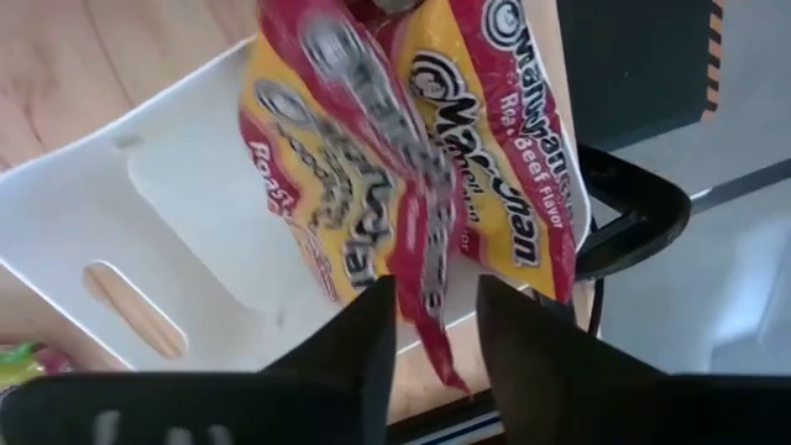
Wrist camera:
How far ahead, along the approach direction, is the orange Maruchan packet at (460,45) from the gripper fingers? 0.023 metres
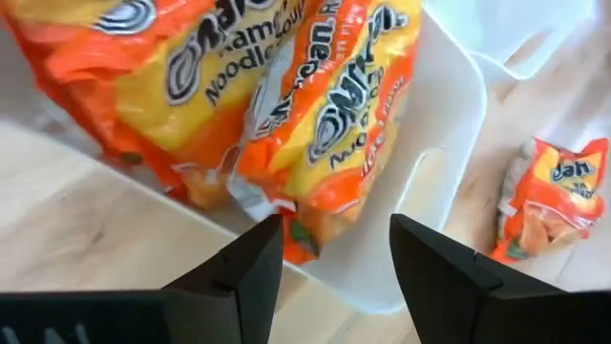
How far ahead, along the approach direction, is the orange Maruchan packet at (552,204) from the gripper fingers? 0.148 metres
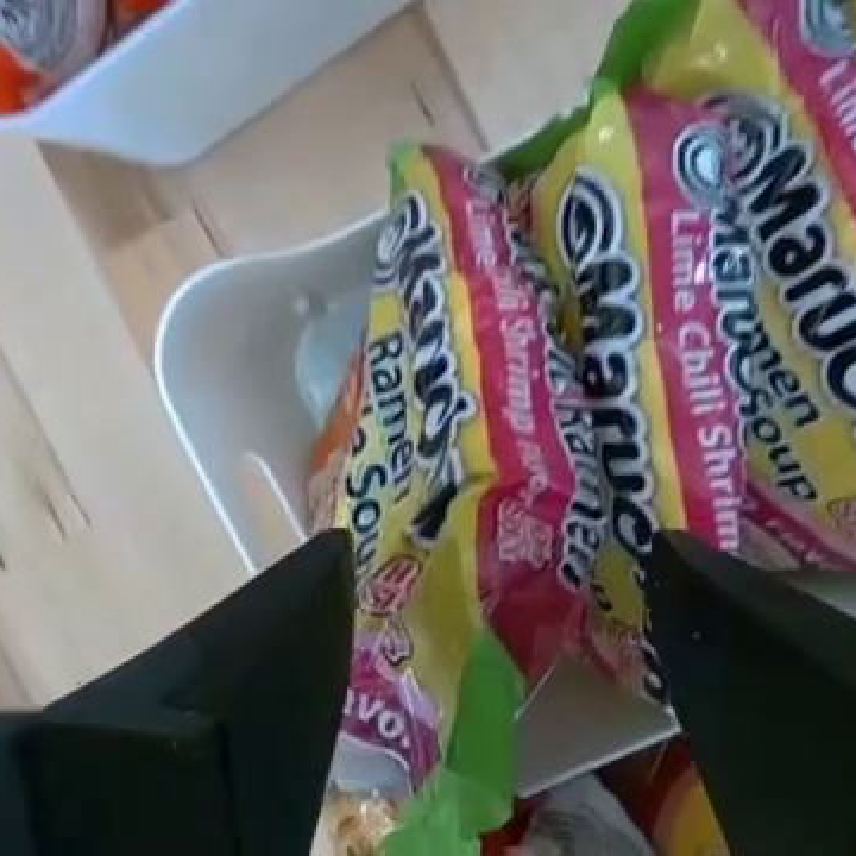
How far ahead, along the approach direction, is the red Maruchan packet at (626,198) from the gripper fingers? 0.042 metres
